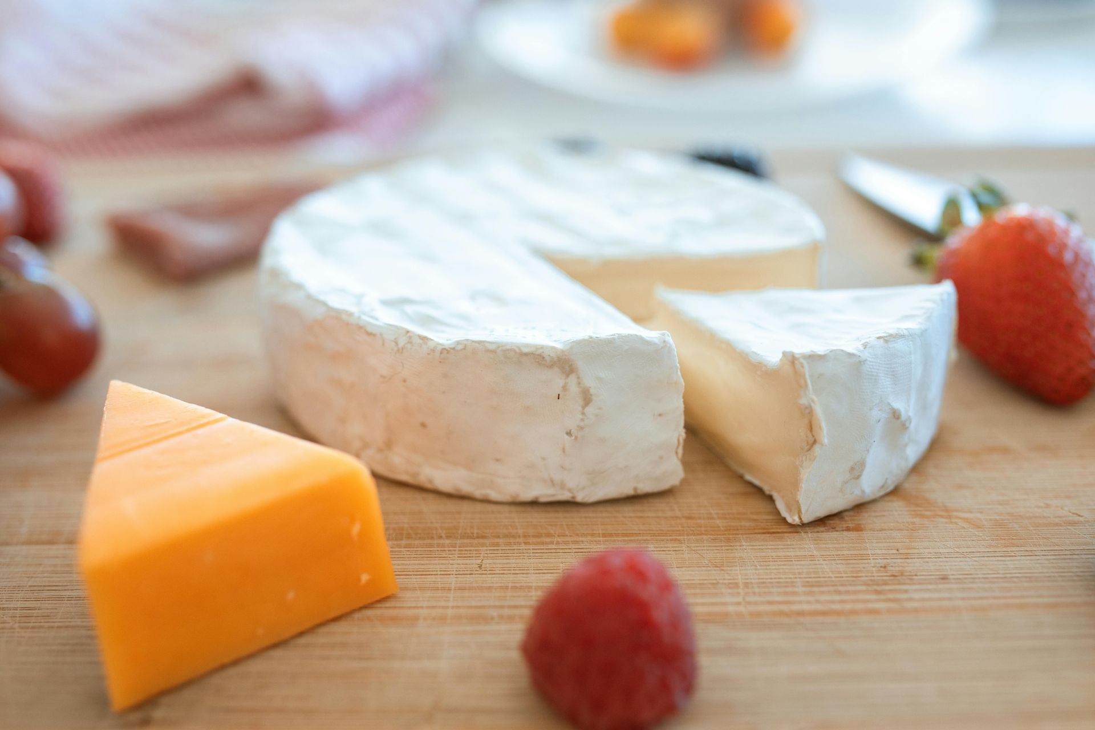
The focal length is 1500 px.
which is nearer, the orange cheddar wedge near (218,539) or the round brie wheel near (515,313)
the orange cheddar wedge
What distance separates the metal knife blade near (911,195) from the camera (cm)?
approx. 36.6 centimeters
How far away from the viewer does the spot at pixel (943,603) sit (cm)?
approx. 24.2 centimeters
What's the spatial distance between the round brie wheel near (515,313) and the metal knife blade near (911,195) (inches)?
approx. 5.5 inches
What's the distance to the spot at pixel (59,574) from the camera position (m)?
approx. 0.255 meters
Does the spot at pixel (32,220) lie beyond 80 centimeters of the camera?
nope
